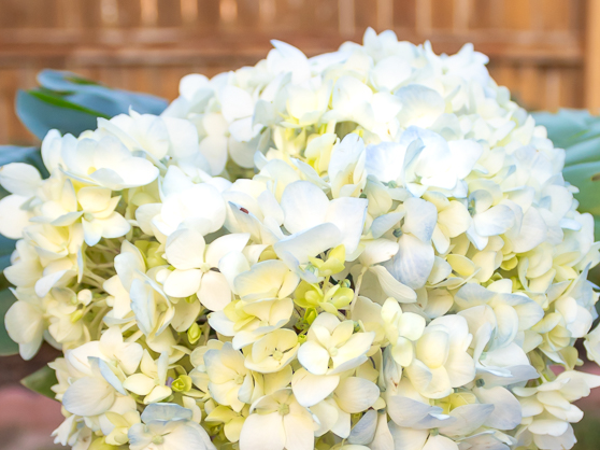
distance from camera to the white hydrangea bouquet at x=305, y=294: 0.453 meters
